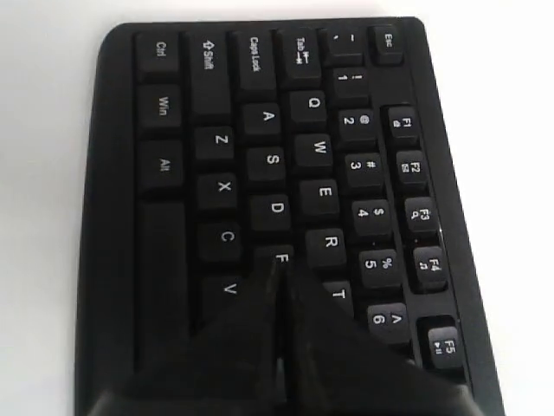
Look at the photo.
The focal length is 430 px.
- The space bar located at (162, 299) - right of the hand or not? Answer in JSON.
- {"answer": false}
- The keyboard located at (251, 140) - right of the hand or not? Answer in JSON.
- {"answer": false}
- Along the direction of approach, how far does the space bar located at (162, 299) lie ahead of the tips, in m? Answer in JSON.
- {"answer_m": 0.023}
